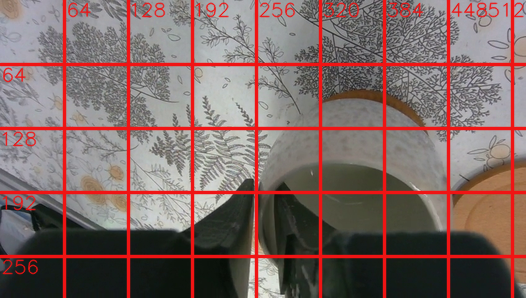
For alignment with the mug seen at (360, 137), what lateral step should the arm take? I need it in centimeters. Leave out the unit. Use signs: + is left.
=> -3.9
